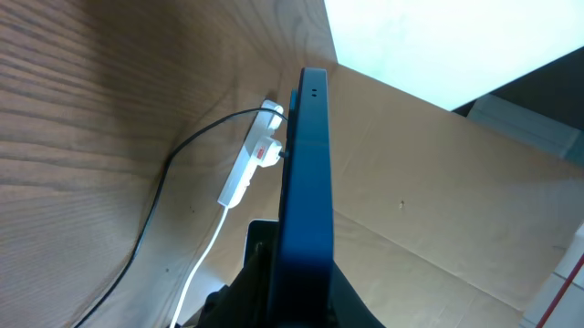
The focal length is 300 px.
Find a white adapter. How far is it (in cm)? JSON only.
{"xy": [260, 148], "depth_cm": 49.9}
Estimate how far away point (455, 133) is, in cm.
82.4
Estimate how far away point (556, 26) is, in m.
0.355
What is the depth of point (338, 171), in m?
0.911
